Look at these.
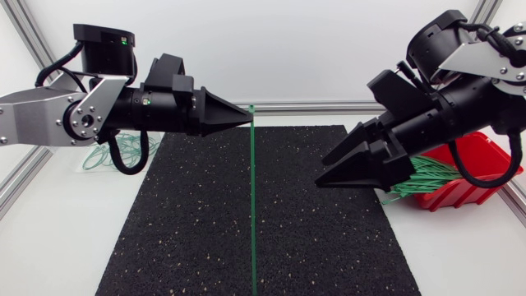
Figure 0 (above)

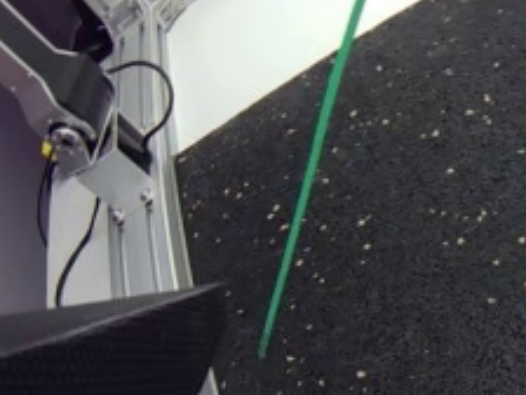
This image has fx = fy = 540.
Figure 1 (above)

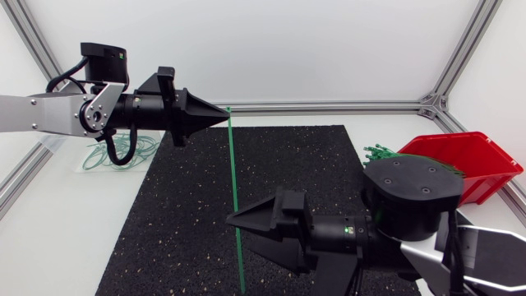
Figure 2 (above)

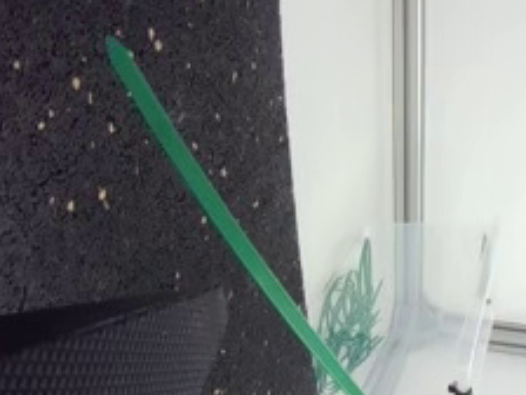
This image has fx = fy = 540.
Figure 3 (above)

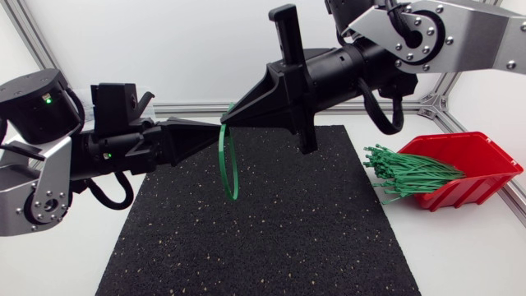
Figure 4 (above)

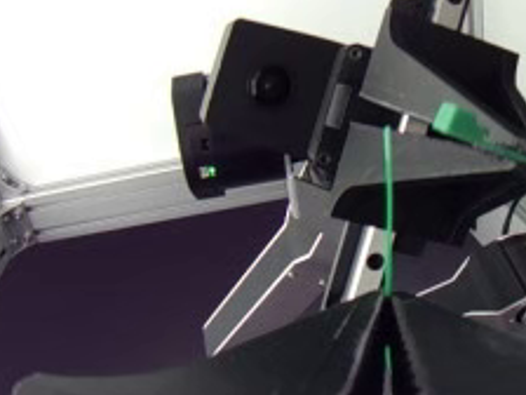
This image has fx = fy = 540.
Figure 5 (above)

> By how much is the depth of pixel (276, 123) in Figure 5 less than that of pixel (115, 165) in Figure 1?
310 mm.
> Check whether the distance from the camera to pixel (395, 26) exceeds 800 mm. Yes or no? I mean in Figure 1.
No.
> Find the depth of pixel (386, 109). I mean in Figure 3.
Roughly 715 mm.
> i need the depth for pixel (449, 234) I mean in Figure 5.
Roughly 169 mm.
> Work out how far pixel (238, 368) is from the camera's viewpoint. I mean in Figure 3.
Roughly 405 mm.
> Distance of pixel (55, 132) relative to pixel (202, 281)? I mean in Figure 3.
Roughly 157 mm.
